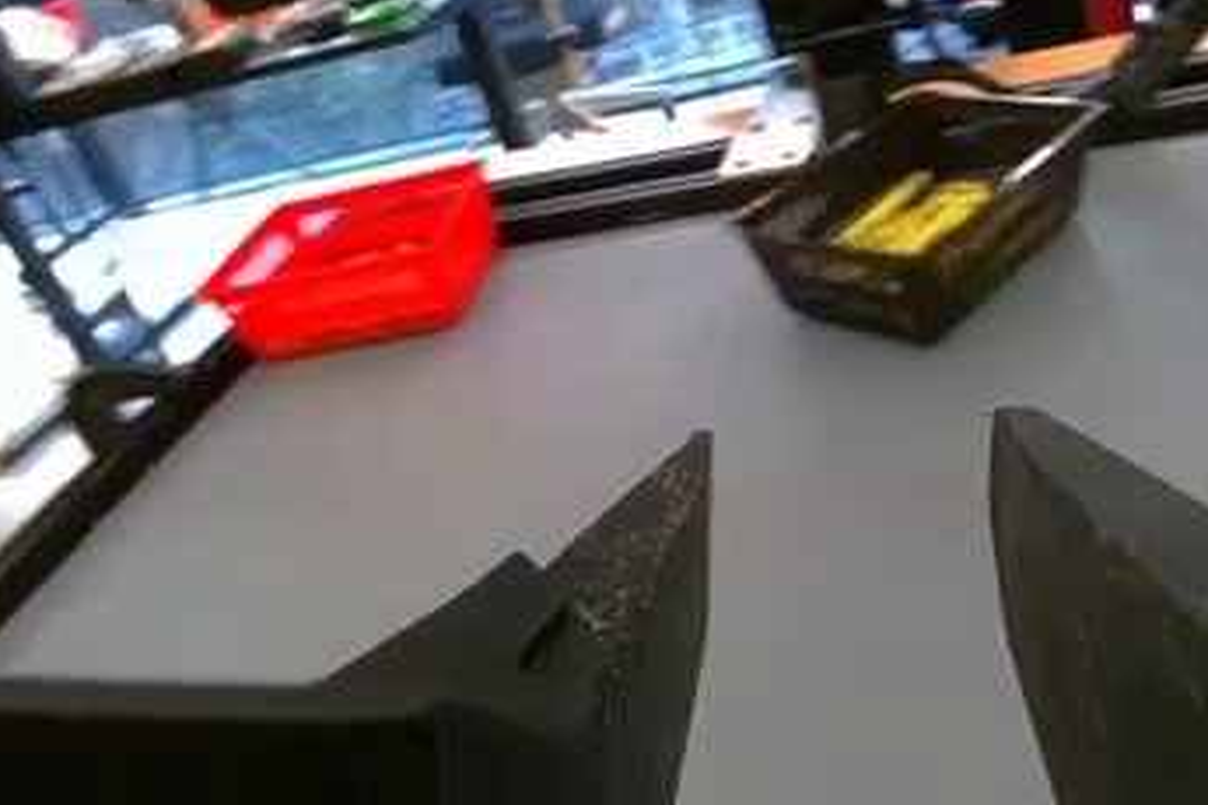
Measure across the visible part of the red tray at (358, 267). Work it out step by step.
Physical size ≈ 16.4 cm
Opposite edges: (206, 298), (494, 239)
Size in pixels = √((494 − 206)² + (298 − 239)²) = 294 px
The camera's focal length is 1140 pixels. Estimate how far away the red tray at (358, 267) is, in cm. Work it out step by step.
Depth = focal length × physical size ÷ size in pixels = 1140 × 16.4 ÷ 294 = 63.6 cm
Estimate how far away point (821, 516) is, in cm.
41.5
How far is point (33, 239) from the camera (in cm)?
269.5
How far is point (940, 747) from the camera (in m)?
0.315
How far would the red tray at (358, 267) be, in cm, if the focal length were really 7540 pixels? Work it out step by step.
Depth = focal length × physical size ÷ size in pixels = 7540 × 16.4 ÷ 294 = 420.6 cm
